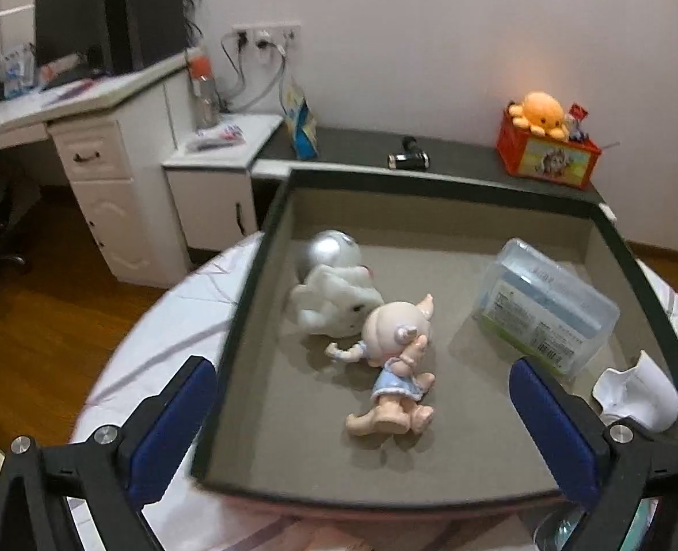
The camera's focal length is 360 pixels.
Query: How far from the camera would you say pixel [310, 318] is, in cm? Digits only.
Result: 20.6
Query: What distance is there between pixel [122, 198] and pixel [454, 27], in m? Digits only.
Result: 1.177
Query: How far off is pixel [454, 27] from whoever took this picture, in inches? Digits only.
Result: 35.6
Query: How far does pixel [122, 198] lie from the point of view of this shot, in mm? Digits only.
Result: 907
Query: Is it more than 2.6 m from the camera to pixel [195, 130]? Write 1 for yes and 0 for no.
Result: 0
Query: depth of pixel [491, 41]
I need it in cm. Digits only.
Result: 90.9
